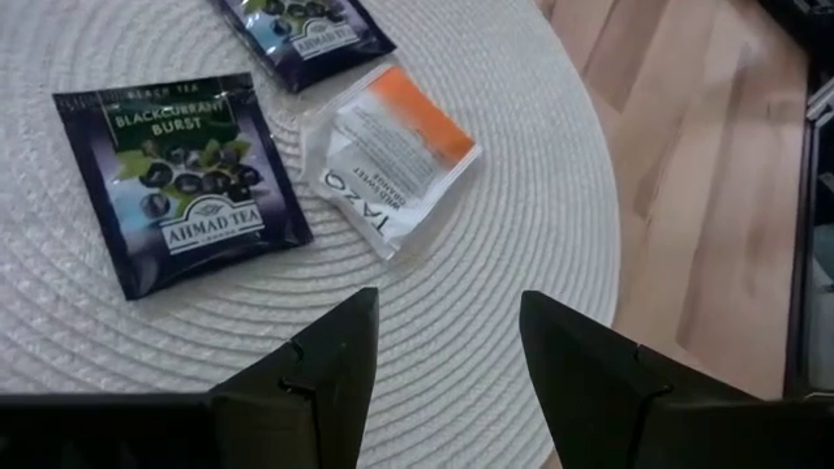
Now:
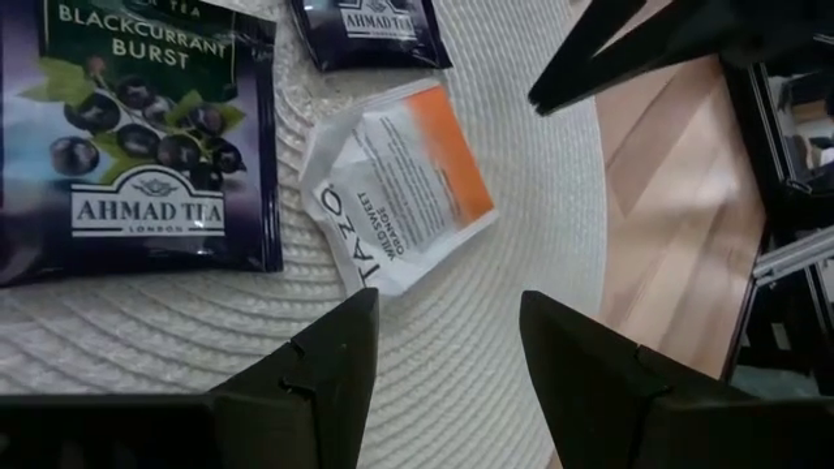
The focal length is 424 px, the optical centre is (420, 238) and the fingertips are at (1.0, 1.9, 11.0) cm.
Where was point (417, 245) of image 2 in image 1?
[415, 193]
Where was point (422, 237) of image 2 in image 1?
[417, 186]
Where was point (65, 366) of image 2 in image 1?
[196, 338]
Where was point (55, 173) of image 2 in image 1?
[148, 220]
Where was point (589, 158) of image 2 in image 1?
[560, 74]
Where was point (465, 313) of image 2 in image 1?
[480, 235]
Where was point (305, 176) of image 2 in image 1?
[307, 170]
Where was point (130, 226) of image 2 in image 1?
[202, 238]
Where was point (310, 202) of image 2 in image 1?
[319, 187]
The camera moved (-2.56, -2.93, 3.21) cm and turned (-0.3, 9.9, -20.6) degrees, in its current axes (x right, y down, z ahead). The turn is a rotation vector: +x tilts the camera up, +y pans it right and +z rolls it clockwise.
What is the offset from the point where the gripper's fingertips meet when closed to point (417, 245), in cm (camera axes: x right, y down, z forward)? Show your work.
Same point in image 1: (415, 193)
Lens distortion: small
Corrected for the turn = (415, 193) rotated by (0.3, -9.9, 20.6) degrees = (359, 178)
Disparity in y = 178 - 245 = -67 px
Pixels from centre = 178 - 238 = -60 px
Depth = (focal length × move down - pixels from centre × move ahead) / disparity = (424 × (-2.93) - (-60) × 3.21) / (-67) = (-1242.32 - (-192.6)) / (-67) = -1049.72 / (-67) = 15.7 cm
Right of the camera = (x - centre x) × depth / focal length = (417 - 420) × 15.7 / 424 = -0.1 cm
Down from the camera = (y - centre y) × depth / focal length = (245 - 238) × 15.7 / 424 = 0.3 cm
From the fingertips = (right, down, depth) - fingertips = (-0.1, 0.3, 15.7) - (1.0, 1.9, 11.0) = (-1.1, -1.6, 4.7) cm
Would the fingertips close on that exact spot? no
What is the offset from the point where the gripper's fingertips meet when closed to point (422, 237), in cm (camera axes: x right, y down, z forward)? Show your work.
Same point in image 1: (417, 186)
Lens distortion: small
Corrected for the turn = (417, 186) rotated by (0.3, -9.9, 20.6) degrees = (364, 172)
Disparity in y = 172 - 237 = -65 px
Pixels from centre = 172 - 238 = -66 px
Depth = (focal length × move down - pixels from centre × move ahead) / disparity = (424 × (-2.93) - (-66) × 3.21) / (-65) = (-1242.32 - (-211.86)) / (-65) = -1030.46 / (-65) = 15.9 cm
Right of the camera = (x - centre x) × depth / focal length = (422 - 420) × 15.9 / 424 = 0.1 cm
Down from the camera = (y - centre y) × depth / focal length = (237 - 238) × 15.9 / 424 = 0.0 cm
From the fingertips = (right, down, depth) - fingertips = (0.1, 0.0, 15.9) - (1.0, 1.9, 11.0) = (-0.9, -1.9, 4.9) cm
Would the fingertips close on that exact spot? no
